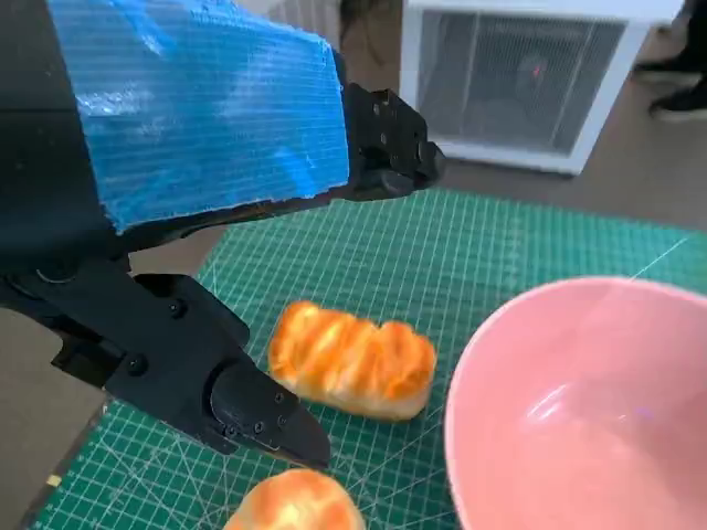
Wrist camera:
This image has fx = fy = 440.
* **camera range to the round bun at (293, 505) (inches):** 8.5
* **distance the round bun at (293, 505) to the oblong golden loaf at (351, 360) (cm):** 8.8
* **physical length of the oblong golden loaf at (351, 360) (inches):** 4.3
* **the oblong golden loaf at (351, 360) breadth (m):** 0.060
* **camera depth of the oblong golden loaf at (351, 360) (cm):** 27.2
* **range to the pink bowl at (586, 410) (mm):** 272
